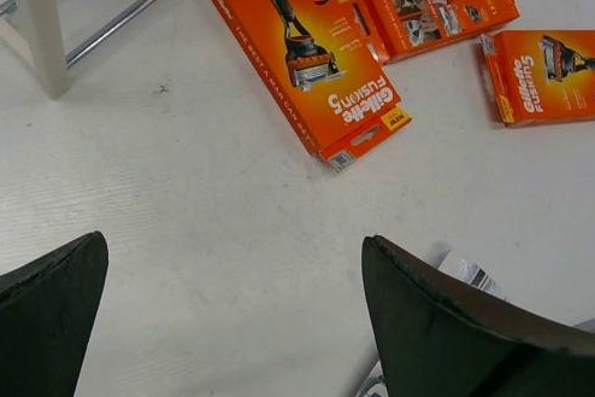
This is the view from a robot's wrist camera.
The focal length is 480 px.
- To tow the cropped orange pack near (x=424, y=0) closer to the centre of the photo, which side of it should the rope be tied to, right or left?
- left
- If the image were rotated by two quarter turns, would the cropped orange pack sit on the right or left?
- left
